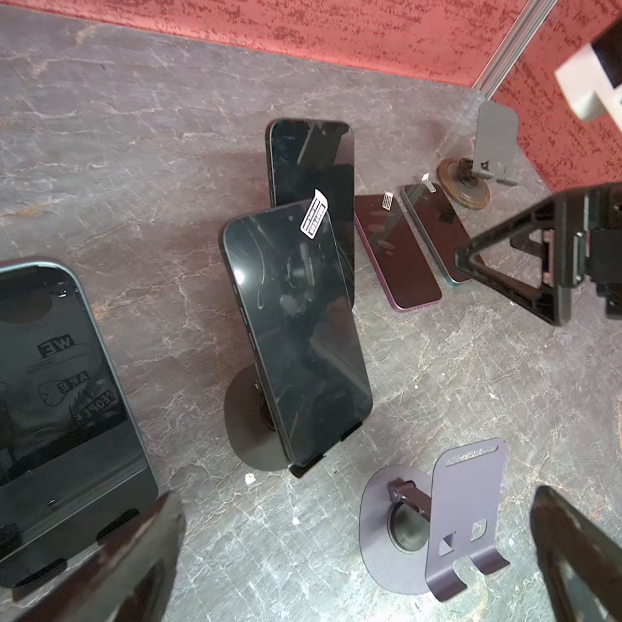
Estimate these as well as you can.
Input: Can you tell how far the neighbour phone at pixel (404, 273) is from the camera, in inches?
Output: Depth: 15.7in.
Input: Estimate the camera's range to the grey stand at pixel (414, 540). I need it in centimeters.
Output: 27.6cm.
